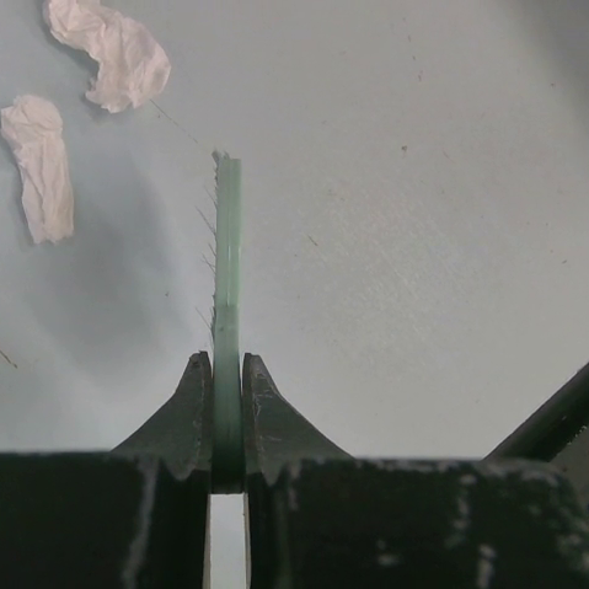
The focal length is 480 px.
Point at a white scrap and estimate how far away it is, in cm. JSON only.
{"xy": [31, 123], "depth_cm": 33.2}
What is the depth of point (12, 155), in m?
0.33
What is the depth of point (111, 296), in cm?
34.7
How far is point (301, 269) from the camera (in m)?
0.37
